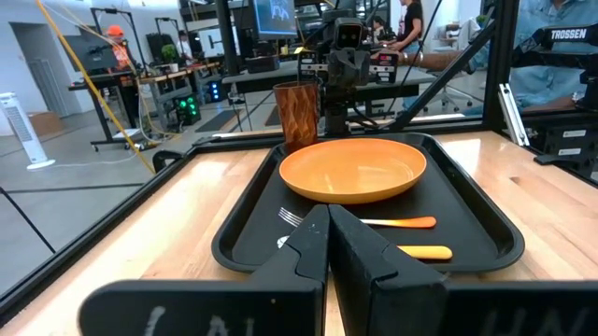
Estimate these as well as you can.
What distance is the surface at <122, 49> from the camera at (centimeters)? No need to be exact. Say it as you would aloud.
four hundred nineteen centimetres
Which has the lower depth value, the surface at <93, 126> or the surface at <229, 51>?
the surface at <229, 51>
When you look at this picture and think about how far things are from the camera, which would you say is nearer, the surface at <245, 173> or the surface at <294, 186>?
the surface at <294, 186>
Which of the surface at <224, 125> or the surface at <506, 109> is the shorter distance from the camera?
the surface at <506, 109>
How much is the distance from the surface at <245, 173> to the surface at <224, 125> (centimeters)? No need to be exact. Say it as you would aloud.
four hundred sixty-nine centimetres
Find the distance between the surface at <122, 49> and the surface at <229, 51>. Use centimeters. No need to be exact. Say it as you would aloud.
three hundred ninety-three centimetres
